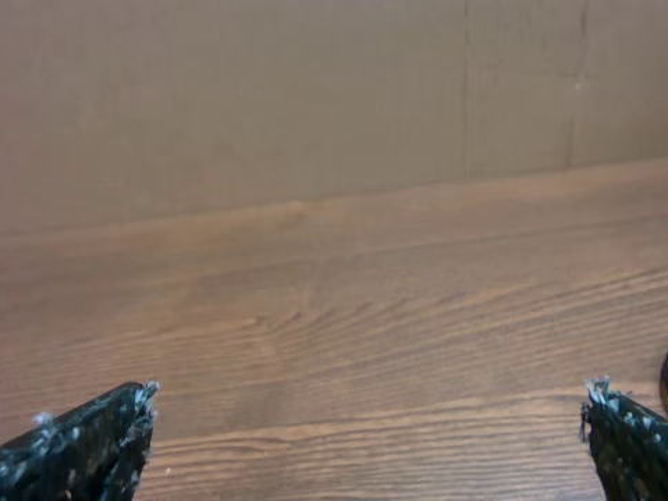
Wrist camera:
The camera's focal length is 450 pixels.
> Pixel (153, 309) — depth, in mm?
Maybe 446 millimeters.
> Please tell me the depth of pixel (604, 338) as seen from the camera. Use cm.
Depth: 31.8 centimeters.
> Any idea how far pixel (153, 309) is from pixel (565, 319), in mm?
roughly 369 millimeters
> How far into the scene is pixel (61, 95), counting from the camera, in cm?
About 57.9 centimeters from the camera.
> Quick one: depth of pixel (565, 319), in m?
About 0.343 meters from the camera.
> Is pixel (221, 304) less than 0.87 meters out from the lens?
yes
